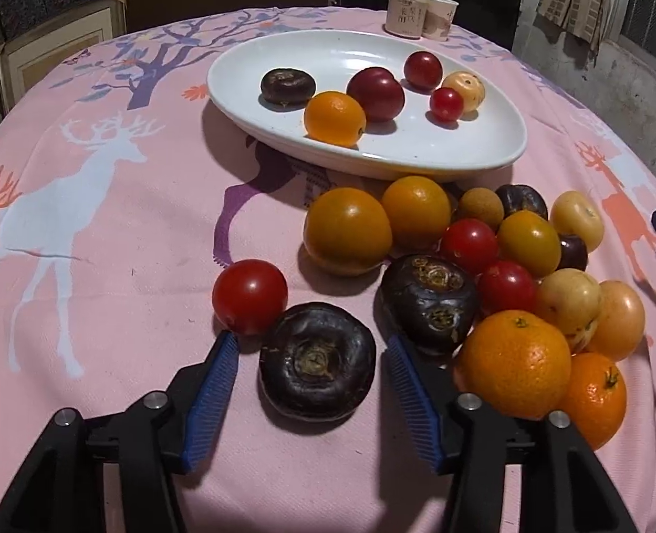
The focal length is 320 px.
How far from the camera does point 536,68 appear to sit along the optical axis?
1.224 metres

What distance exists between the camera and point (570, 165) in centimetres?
22.8

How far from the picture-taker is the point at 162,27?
1.375 ft

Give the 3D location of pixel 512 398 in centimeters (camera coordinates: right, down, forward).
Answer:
(6.2, 4.5, 8.9)

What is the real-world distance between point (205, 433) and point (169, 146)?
7.60 inches

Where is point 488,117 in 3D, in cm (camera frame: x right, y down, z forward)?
(14.4, -13.0, 24.0)

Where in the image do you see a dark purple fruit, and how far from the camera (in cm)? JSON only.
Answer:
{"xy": [318, 376], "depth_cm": 9.9}

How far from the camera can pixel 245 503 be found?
8.6 cm

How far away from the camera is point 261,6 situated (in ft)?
3.156

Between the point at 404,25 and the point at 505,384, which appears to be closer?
the point at 505,384

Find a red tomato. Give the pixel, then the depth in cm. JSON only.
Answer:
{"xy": [249, 296], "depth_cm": 11.2}

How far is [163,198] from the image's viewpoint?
16.4cm

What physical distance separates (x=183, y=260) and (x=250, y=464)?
9.7 cm

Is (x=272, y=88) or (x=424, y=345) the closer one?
(x=424, y=345)

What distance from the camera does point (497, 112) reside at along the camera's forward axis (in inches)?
9.29

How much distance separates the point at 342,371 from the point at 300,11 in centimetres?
63.8

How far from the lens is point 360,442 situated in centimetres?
10.6

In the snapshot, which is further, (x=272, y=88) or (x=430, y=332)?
(x=272, y=88)

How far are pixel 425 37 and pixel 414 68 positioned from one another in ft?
1.078

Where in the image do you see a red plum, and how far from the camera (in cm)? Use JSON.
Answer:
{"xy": [375, 94], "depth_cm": 19.2}

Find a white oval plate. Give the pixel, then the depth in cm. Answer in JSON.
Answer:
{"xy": [486, 149], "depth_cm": 21.1}
